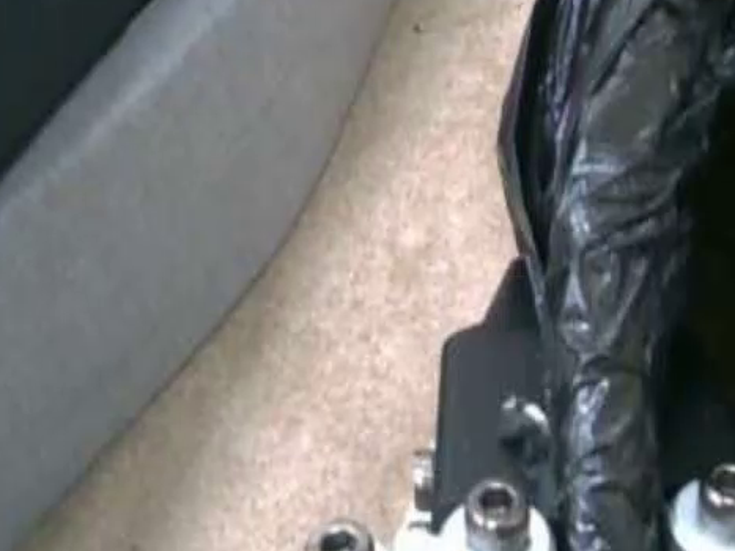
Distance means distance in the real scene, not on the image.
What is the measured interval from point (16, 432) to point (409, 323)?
0.264 meters

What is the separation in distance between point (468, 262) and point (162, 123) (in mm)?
231

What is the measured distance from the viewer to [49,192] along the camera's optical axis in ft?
1.535

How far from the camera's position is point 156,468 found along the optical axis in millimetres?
548

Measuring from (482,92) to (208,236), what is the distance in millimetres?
271

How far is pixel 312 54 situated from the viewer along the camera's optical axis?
0.644 meters

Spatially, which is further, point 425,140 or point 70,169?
point 425,140

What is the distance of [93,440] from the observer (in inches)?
21.75

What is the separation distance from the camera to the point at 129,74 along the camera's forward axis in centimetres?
50.0

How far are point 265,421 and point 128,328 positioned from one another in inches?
4.07

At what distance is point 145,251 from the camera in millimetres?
534

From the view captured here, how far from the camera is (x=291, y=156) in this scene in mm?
640

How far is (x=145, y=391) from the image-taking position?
57.4 centimetres

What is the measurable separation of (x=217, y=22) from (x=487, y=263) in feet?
0.762

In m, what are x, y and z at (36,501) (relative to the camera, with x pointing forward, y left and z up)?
(0.534, 0.219, -0.114)

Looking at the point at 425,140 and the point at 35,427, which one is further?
the point at 425,140

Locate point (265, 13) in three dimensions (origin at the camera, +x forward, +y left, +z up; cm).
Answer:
(58.3, 7.3, 14.4)

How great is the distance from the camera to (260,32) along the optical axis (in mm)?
580

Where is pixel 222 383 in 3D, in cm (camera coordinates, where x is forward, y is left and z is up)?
(57.8, 10.4, -6.0)

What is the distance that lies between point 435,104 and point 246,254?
0.209 m
